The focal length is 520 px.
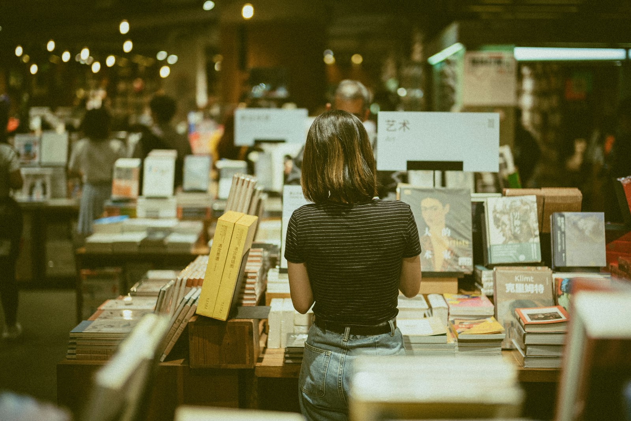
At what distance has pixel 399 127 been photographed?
9.25 feet

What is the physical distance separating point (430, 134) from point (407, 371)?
82.0 inches

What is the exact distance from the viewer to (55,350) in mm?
4250

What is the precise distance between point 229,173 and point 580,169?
535 cm

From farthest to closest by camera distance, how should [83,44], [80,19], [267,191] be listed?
[83,44] > [80,19] > [267,191]

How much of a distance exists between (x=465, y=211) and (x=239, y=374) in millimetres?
1364

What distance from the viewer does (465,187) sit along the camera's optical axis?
11.1 feet

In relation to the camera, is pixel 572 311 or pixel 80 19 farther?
pixel 80 19

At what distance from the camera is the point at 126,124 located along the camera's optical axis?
27.1 ft

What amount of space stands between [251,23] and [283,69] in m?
2.22

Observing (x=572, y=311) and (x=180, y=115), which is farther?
(x=180, y=115)

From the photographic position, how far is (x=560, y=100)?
9.30 m

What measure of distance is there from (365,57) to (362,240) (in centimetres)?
2014

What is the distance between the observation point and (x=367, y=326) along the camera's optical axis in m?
1.72

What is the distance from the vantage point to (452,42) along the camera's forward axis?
6535mm

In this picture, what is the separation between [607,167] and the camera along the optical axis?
4.89 m

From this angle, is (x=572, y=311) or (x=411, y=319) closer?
(x=572, y=311)

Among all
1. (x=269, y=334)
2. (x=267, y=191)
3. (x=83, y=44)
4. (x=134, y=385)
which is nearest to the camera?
(x=134, y=385)

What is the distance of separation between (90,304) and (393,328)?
10.4ft

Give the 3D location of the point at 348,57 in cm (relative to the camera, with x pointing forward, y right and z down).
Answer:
(2048, 129, -596)

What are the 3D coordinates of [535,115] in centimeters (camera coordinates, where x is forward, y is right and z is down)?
(930, 389, -168)

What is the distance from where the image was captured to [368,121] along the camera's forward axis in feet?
12.8

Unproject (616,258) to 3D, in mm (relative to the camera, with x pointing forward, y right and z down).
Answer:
(2639, 1514, 240)
